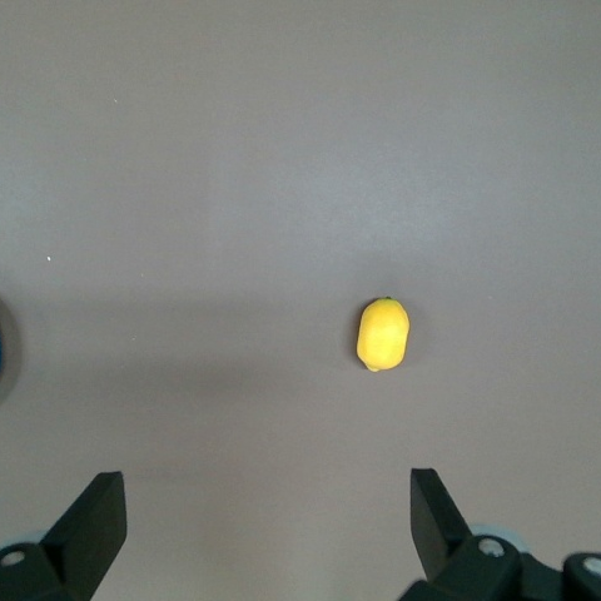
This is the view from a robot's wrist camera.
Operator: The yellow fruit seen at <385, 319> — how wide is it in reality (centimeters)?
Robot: 5.6 centimeters.
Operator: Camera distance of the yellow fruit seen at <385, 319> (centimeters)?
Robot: 56.7 centimeters.
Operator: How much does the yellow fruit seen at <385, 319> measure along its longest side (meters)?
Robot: 0.085 meters.
